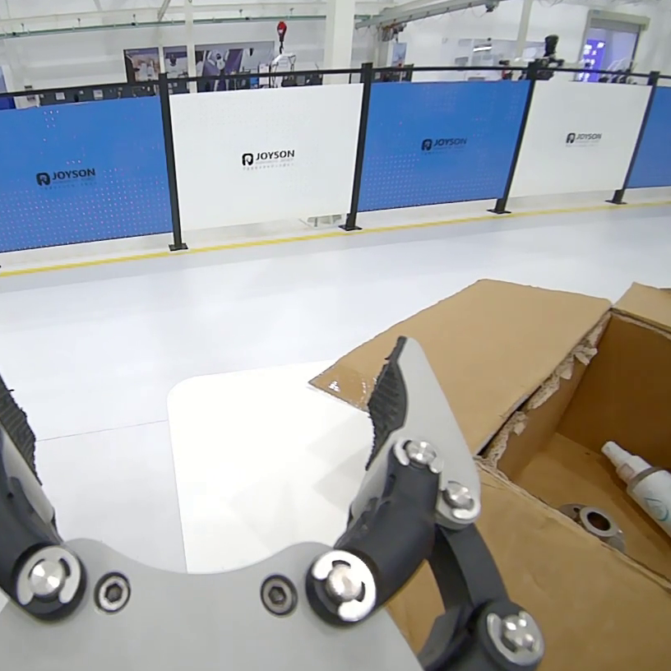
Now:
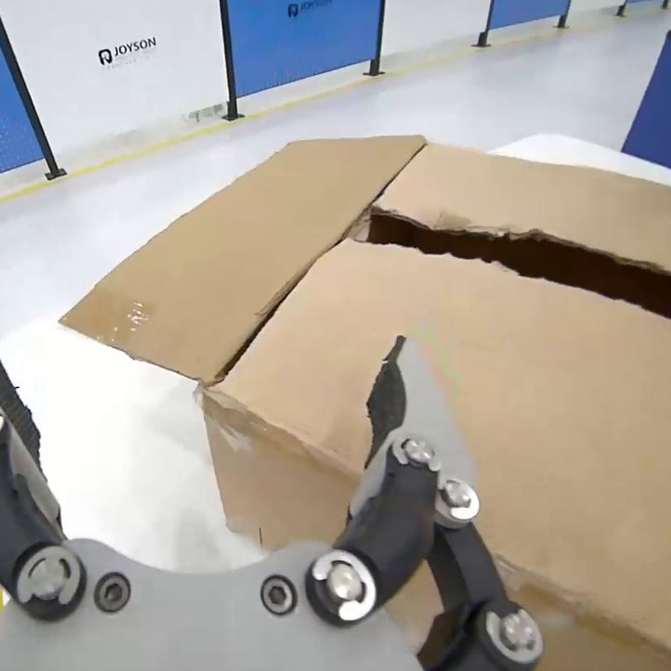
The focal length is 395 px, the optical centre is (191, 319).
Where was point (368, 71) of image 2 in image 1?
[493, 209]
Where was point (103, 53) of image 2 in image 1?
[246, 156]
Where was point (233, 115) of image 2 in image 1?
[350, 226]
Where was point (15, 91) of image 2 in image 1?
[164, 173]
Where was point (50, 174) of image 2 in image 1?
[173, 246]
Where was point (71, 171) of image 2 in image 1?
[191, 247]
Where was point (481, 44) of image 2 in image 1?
[616, 201]
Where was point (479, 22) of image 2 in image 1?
[616, 180]
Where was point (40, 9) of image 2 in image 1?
[203, 113]
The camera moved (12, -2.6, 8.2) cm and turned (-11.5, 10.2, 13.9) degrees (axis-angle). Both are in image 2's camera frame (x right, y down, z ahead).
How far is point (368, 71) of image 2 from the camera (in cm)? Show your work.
In image 1: (493, 209)
Lens distortion: too large to triangulate
Depth by eye ≈ 329.4 cm
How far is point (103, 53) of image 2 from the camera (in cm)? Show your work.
In image 1: (246, 156)
Lens distortion: too large to triangulate
Depth by eye ≈ 237.4 cm
